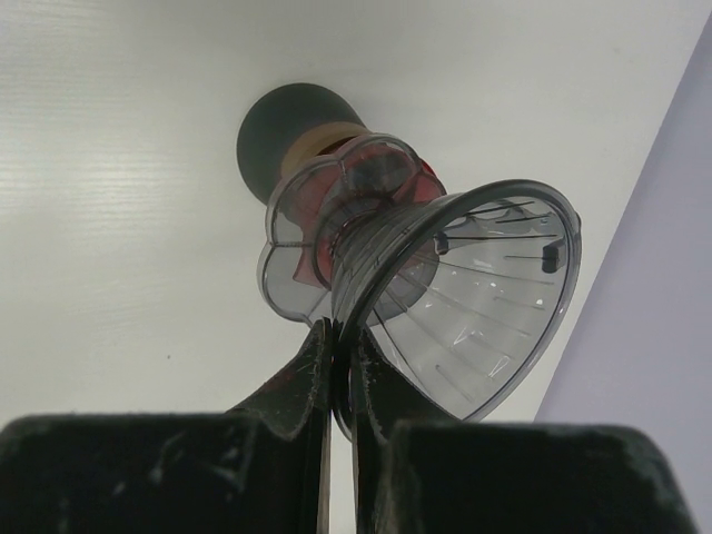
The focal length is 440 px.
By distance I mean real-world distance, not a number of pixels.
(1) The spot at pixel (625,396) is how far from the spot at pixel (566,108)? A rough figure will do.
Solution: Around 36 cm.
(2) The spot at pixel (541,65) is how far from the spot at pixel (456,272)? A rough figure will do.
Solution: Around 26 cm.
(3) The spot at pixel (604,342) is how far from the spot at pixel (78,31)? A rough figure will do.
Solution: Around 61 cm.
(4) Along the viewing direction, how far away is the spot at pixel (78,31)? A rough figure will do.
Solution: Around 23 cm.
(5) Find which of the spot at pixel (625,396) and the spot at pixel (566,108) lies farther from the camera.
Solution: The spot at pixel (625,396).
